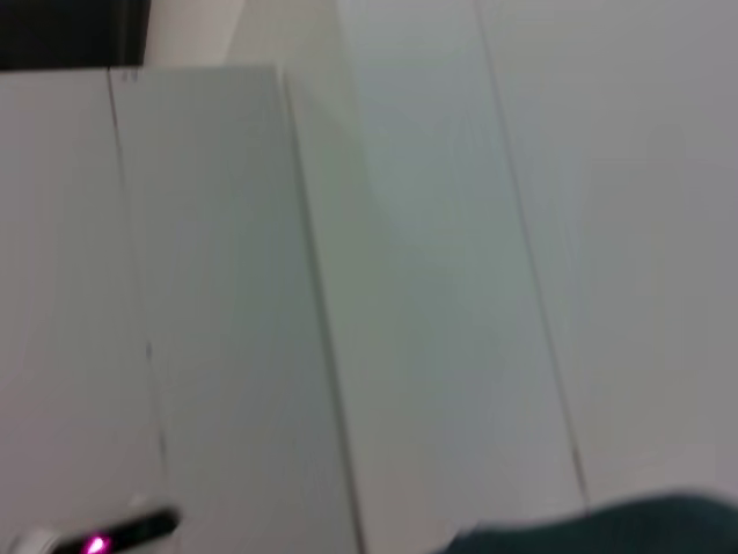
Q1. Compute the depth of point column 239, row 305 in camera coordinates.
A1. ~1.3 m

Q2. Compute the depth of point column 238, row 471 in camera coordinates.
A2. ~1.3 m

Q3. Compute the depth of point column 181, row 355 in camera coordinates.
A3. ~1.3 m

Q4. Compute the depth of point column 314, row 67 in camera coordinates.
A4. ~1.2 m

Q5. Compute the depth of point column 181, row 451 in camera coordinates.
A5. ~1.3 m

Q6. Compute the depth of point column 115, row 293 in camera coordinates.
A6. ~1.3 m

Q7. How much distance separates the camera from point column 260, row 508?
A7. ~1.3 m

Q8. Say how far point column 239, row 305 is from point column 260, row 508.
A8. ~0.4 m

